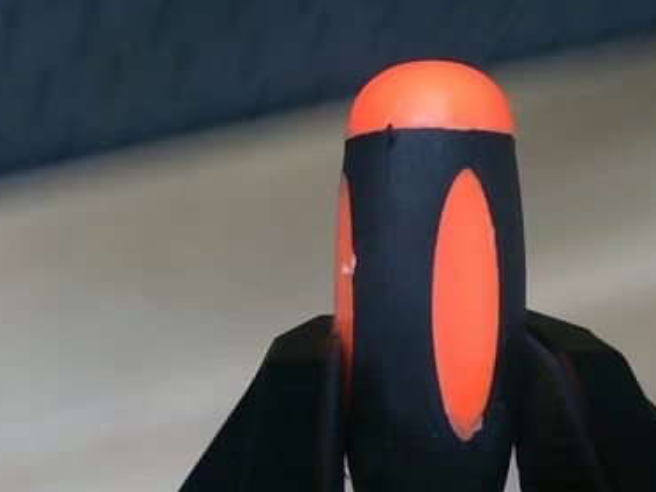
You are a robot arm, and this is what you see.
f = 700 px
The distance between the lens and the orange-and-black screwdriver handle @ (431, 357) is 3.1 in.
The surface at (505, 385) is at a depth of 3.1 in.
Looking through the camera, the surface at (612, 443) is about 2.6 in away.
distance from the orange-and-black screwdriver handle @ (431, 357) to the surface at (612, 443) is roughly 0.8 in
From the lens, the surface at (491, 344) is about 3.1 in away.
Straight-line distance, the surface at (406, 198) to the surface at (491, 344): 0.8 in.
The camera depth at the surface at (406, 198) is 3.2 in.
